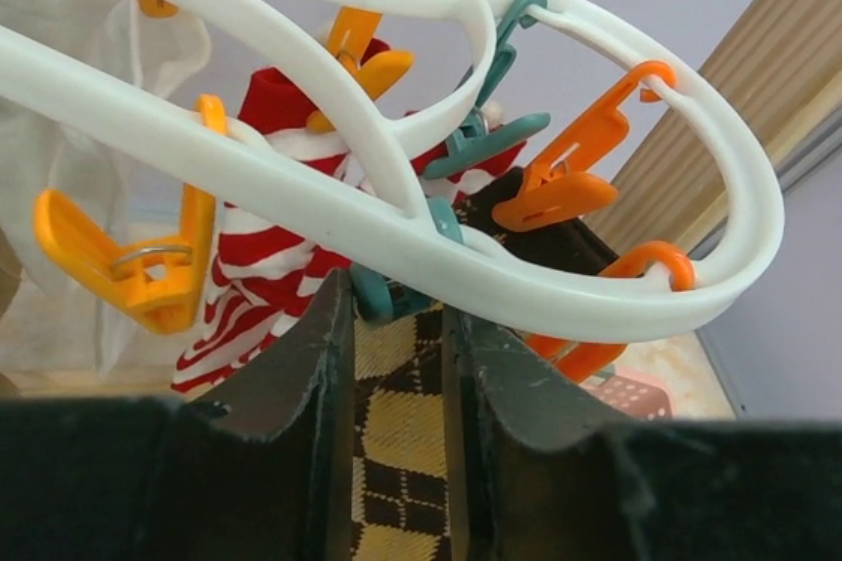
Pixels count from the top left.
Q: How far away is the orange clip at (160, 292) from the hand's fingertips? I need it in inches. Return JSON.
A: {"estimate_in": 2.1}
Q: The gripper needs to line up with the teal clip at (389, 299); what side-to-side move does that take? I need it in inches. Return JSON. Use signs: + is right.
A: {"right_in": -0.1}
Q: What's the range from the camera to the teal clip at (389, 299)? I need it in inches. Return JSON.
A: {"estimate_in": 5.4}
